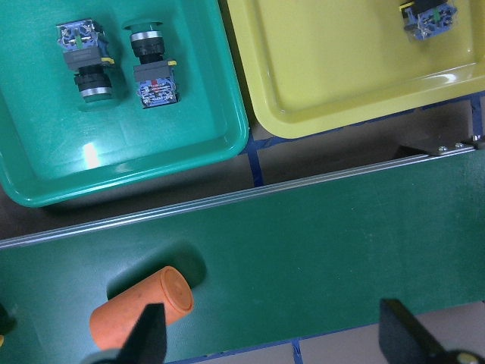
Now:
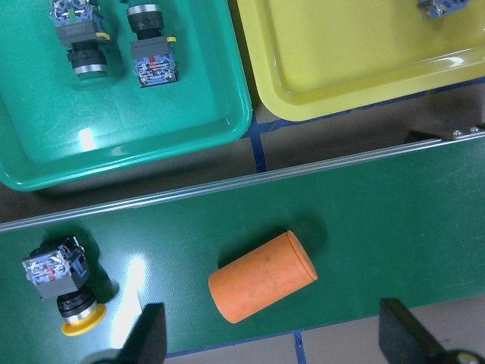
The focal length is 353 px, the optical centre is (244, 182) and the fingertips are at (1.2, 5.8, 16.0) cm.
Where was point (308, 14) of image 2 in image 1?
[301, 37]
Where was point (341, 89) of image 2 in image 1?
[333, 107]
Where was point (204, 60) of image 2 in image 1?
[204, 81]
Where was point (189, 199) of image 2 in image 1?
[187, 214]
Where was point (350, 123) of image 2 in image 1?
[342, 139]
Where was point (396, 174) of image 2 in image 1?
[385, 188]
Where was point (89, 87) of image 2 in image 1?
[95, 108]
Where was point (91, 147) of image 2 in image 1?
[96, 164]
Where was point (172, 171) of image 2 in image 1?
[173, 186]
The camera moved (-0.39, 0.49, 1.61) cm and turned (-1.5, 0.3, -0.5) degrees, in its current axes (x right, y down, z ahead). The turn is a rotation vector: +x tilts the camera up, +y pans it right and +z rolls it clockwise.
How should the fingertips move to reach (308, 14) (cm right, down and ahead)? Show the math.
Match in image 1: (301, 37)
Lens distortion: small
Without the rotation = (301, 37) rotated by (1.5, -0.3, 0.5) degrees = (301, 27)
Parallax in y = 27 − 14 = 13 px
Pixels from centre = 27 − 182 = -155 px
Depth = (focal length × move down − pixels from centre × move ahead) / parallax = (353 × 0.49 − (-155) × 1.61) / 13 = (172.97 − (-249.55)) / 13 = 422.52 / 13 = 32.5 cm
Right of the camera = (x − centre x) × depth / focal length = (308 − 244) × 32.5 / 353 = 5.9 cm
Down from the camera = (y − centre y) × depth / focal length = (14 − 182) × 32.5 / 353 = -15.5 cm
From the fingertips = (right, down, depth) − fingertips = (5.9, -15.5, 32.5) − (1.2, 5.8, 16.0) = (4.7, -21.3, 16.5) cm
Is that point where the fingertips would close? no
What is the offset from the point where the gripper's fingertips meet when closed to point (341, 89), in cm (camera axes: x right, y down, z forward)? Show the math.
Match in image 1: (333, 107)
Lens distortion: small
Without the rotation = (333, 107) rotated by (1.5, -0.3, 0.5) degrees = (332, 98)
Parallax in x = 332 − 341 = -9 px, too small to triangulate
Estimated depth ≈ 32.3 cm
Right of the camera = (x − centre x) × depth / focal length = (341 − 244) × 32.3 / 353 = 8.9 cm
Down from the camera = (y − centre y) × depth / focal length = (89 − 182) × 32.3 / 353 = -8.5 cm
From the fingertips = (right, down, depth) − fingertips = (8.9, -8.5, 32.3) − (1.2, 5.8, 16.0) = (7.7, -14.3, 16.3) cm
Is that point where the fingertips would close? no
